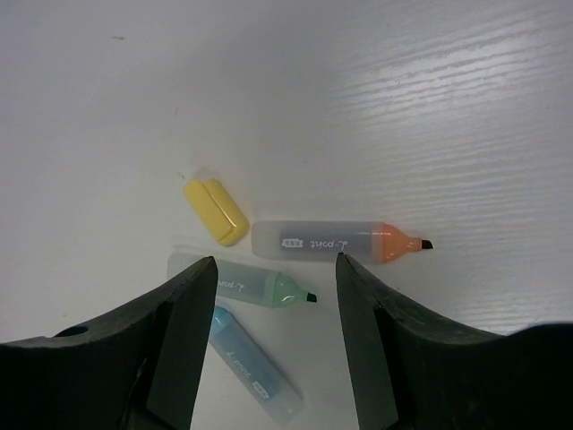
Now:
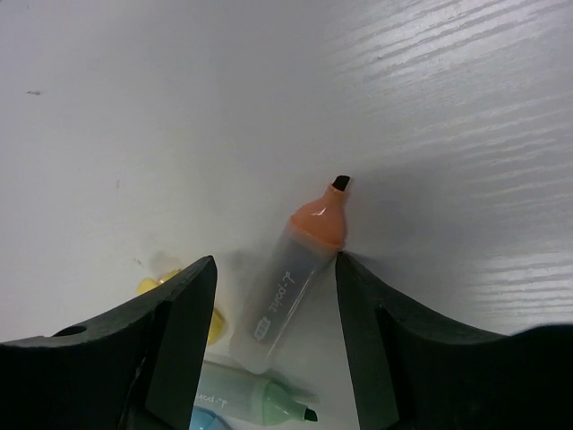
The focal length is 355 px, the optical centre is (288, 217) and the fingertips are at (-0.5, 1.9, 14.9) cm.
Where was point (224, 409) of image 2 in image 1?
[240, 294]
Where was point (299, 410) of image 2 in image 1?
[302, 295]
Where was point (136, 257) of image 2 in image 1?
[181, 172]
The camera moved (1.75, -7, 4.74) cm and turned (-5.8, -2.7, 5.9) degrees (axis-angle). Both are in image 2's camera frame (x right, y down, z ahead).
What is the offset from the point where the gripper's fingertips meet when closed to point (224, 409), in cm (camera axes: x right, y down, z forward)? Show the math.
Same point in image 1: (240, 294)
Lens distortion: small
Corrected for the turn = (240, 294) rotated by (5.8, 2.7, -5.9) degrees = (264, 260)
Disparity in y = 260 - 409 = -149 px
Pixels from centre = 260 - 217 = 43 px
Depth = (focal length * move down - pixels from centre * move ahead) / disparity = (355 * (-7) - 43 * 4.74) / (-149) = (-2485 - 203.82) / (-149) = -2688.82 / (-149) = 18.0 cm
Right of the camera = (x - centre x) * depth / focal length = (224 - 288) * 18.0 / 355 = -3.2 cm
Down from the camera = (y - centre y) * depth / focal length = (409 - 217) * 18.0 / 355 = 9.7 cm
Offset = (right, down, depth) - fingertips = (-3.2, 9.7, 18.0) - (-0.5, 1.9, 14.9) = (-2.7, 7.8, 3.1) cm
Is that point where the fingertips would close? no
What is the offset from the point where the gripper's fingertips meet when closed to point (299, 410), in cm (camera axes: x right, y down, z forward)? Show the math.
Same point in image 1: (302, 295)
Lens distortion: small
Corrected for the turn = (302, 295) rotated by (5.8, 2.7, -5.9) degrees = (324, 256)
Disparity in y = 256 - 410 = -154 px
Pixels from centre = 256 - 217 = 39 px
Depth = (focal length * move down - pixels from centre * move ahead) / disparity = (355 * (-7) - 39 * 4.74) / (-154) = (-2485 - 184.86) / (-154) = -2669.86 / (-154) = 17.3 cm
Right of the camera = (x - centre x) * depth / focal length = (299 - 288) * 17.3 / 355 = 0.5 cm
Down from the camera = (y - centre y) * depth / focal length = (410 - 217) * 17.3 / 355 = 9.4 cm
Offset = (right, down, depth) - fingertips = (0.5, 9.4, 17.3) - (-0.5, 1.9, 14.9) = (1.0, 7.5, 2.4) cm
Is that point where the fingertips would close? no
